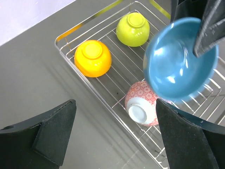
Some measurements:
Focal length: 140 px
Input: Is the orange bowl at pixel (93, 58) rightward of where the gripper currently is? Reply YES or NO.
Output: NO
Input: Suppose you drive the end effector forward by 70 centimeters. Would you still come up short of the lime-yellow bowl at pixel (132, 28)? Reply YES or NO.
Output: NO
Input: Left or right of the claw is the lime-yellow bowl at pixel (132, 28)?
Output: Easy: right.
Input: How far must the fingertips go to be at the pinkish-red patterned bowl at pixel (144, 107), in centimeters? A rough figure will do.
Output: Roughly 16 centimeters.
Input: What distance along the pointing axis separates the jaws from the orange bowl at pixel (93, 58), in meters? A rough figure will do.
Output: 0.20 meters ahead.
